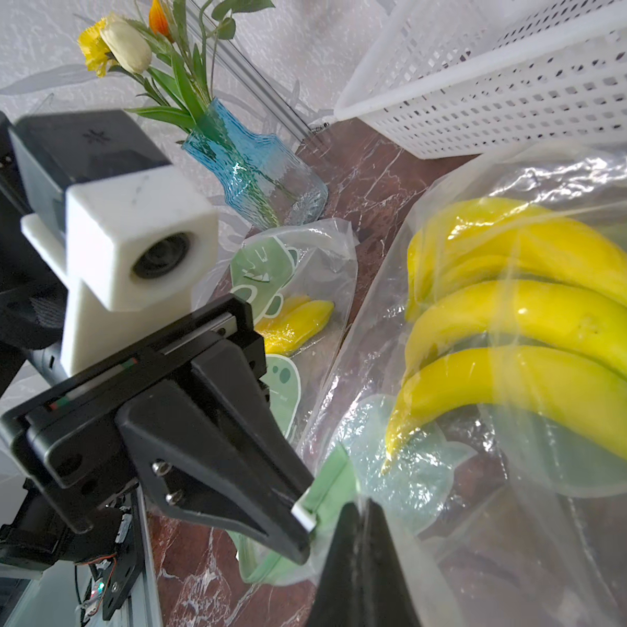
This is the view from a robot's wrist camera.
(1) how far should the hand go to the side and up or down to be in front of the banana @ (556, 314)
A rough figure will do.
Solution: 10 cm to the right, then 1 cm up
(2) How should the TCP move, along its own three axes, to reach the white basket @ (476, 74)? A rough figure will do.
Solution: 7 cm to the right, then 11 cm up, then 19 cm forward
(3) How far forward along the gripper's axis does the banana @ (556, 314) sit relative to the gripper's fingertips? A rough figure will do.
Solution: 9 cm
